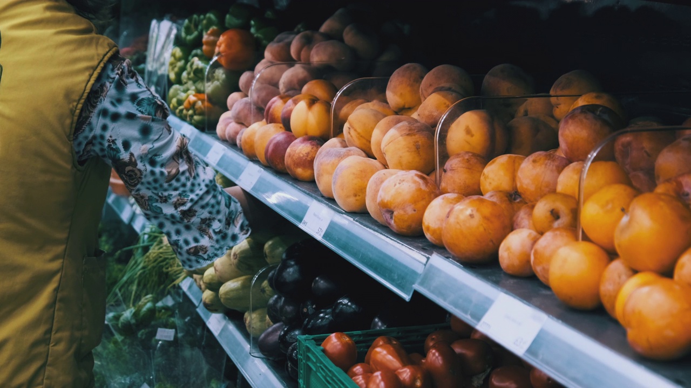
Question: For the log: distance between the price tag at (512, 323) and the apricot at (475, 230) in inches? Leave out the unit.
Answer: 5.2

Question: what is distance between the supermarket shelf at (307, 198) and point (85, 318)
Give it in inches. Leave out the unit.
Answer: 13.7

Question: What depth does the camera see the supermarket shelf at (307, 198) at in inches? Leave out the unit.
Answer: 52.3

